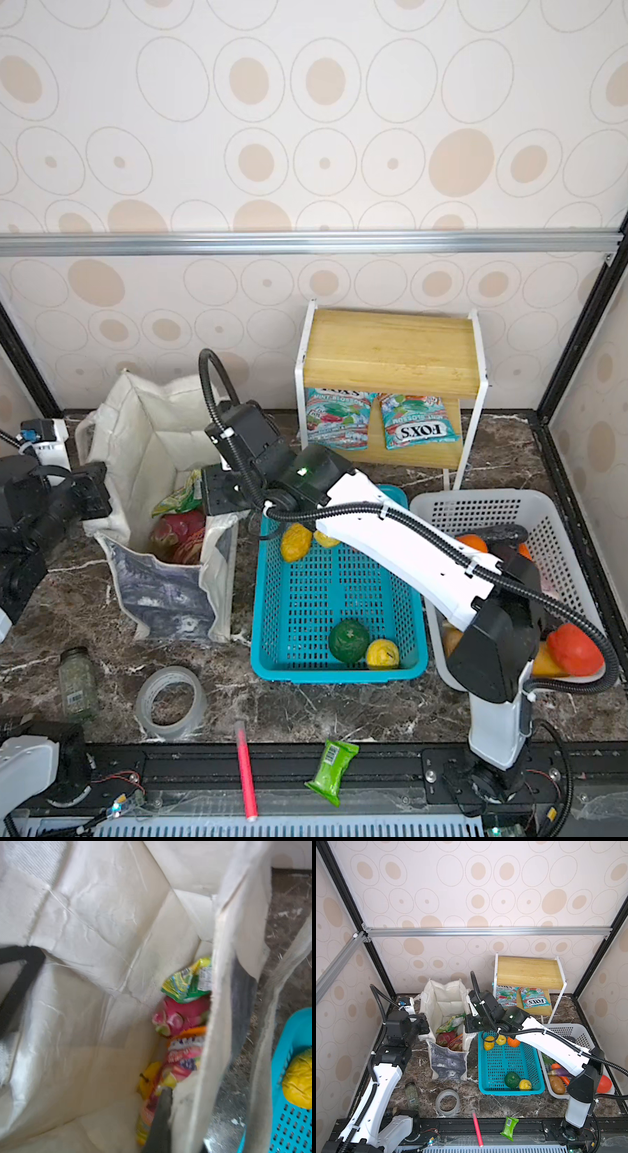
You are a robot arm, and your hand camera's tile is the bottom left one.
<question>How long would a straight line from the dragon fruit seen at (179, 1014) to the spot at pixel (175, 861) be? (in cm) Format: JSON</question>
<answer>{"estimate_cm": 19.0}</answer>
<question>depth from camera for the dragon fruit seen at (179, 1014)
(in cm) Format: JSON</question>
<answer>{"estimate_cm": 28.2}</answer>
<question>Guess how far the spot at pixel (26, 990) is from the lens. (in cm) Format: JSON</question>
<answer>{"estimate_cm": 17.1}</answer>
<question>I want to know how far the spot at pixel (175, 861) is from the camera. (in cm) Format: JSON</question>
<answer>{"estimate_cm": 17.8}</answer>
